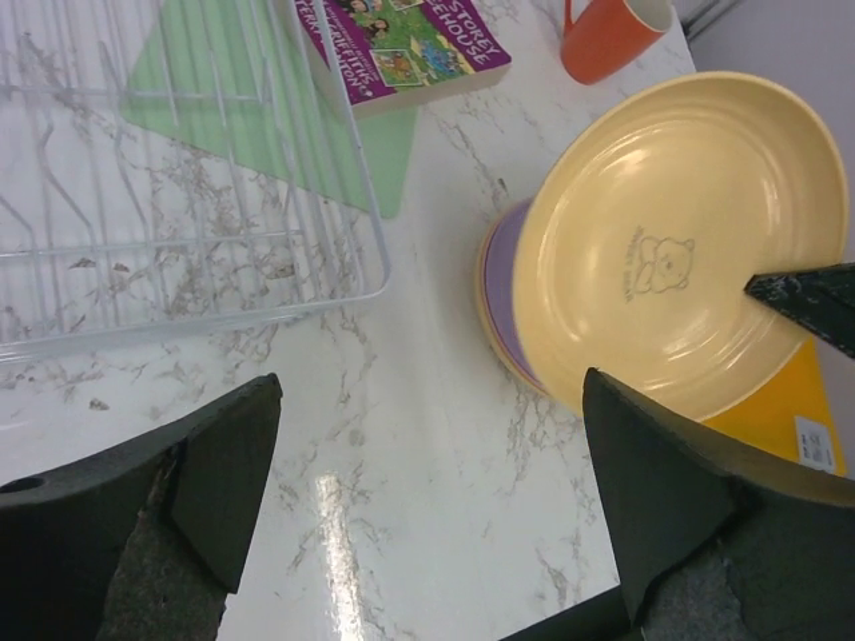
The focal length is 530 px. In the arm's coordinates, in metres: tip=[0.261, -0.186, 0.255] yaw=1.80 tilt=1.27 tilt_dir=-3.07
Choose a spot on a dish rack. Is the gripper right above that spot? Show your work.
Dish rack: at (174, 287)
Where the gripper would land: (270, 460)
Offset right in the picture ≈ -0.076 m
Offset up in the picture ≈ 0.110 m
Picture right, in the arm's axes = (cos(yaw), sin(yaw)) = (cos(1.80), sin(1.80)) = (-0.227, 0.974)
Picture up, in the arm's axes = (-sin(yaw), cos(yaw)) = (-0.974, -0.227)
Move = offset right × picture right + offset up × picture up = -0.076 × (-0.227, 0.974) + 0.110 × (-0.974, -0.227) = (-0.090, -0.099) m
Target = tip + move = (0.261, -0.186) + (-0.090, -0.099) = (0.171, -0.285) m
Distance to move = √((-0.090)² + (-0.099)²) = 0.134 m
Lined up (within 0.02 m)? 0.134 ≥ 0.02, so no
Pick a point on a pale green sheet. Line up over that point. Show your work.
Pale green sheet: at (267, 107)
Where the gripper would land: (270, 460)
Offset right in the picture ≈ -0.033 m
Offset up in the picture ≈ 0.274 m
Picture right, in the arm's axes = (cos(yaw), sin(yaw)) = (cos(1.80), sin(1.80)) = (-0.227, 0.974)
Picture up, in the arm's axes = (-sin(yaw), cos(yaw)) = (-0.974, -0.227)
Move = offset right × picture right + offset up × picture up = -0.033 × (-0.227, 0.974) + 0.274 × (-0.974, -0.227) = (-0.259, -0.094) m
Target = tip + move = (0.261, -0.186) + (-0.259, -0.094) = (0.002, -0.280) m
Distance to move = √((-0.259)² + (-0.094)²) = 0.276 m
Lined up before the move (within 0.02 m)? 0.276 ≥ 0.02, so no
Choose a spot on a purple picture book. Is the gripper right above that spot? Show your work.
Purple picture book: at (401, 40)
Where the gripper would land: (270, 460)
Offset right in the picture ≈ 0.070 m
Offset up in the picture ≈ 0.366 m
Picture right, in the arm's axes = (cos(yaw), sin(yaw)) = (cos(1.80), sin(1.80)) = (-0.227, 0.974)
Picture up, in the arm's axes = (-sin(yaw), cos(yaw)) = (-0.974, -0.227)
Move = offset right × picture right + offset up × picture up = 0.070 × (-0.227, 0.974) + 0.366 × (-0.974, -0.227) = (-0.372, -0.015) m
Target = tip + move = (0.261, -0.186) + (-0.372, -0.015) = (-0.111, -0.201) m
Distance to move = √((-0.372)² + (-0.015)²) = 0.372 m
Lined up (within 0.02 m)? 0.372 ≥ 0.02, so no
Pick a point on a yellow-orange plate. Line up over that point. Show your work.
Yellow-orange plate: at (681, 254)
Where the gripper would land: (270, 460)
Offset right in the picture ≈ 0.187 m
Offset up in the picture ≈ 0.106 m
Picture right, in the arm's axes = (cos(yaw), sin(yaw)) = (cos(1.80), sin(1.80)) = (-0.227, 0.974)
Picture up, in the arm's axes = (-sin(yaw), cos(yaw)) = (-0.974, -0.227)
Move = offset right × picture right + offset up × picture up = 0.187 × (-0.227, 0.974) + 0.106 × (-0.974, -0.227) = (-0.146, 0.158) m
Target = tip + move = (0.261, -0.186) + (-0.146, 0.158) = (0.115, -0.028) m
Distance to move = √((-0.146)² + 0.158²) = 0.215 m
Lined up before the move (within 0.02 m)? 0.215 ≥ 0.02, so no
